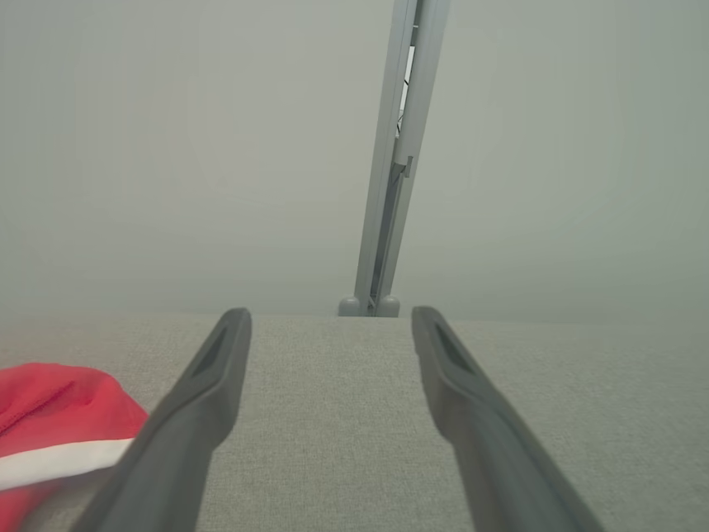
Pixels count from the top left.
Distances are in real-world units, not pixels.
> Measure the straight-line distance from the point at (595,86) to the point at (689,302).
Close to 21.0 inches.
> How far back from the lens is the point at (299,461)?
Roughly 10.6 inches from the viewpoint.
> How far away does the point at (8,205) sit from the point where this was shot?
Roughly 23.7 inches.
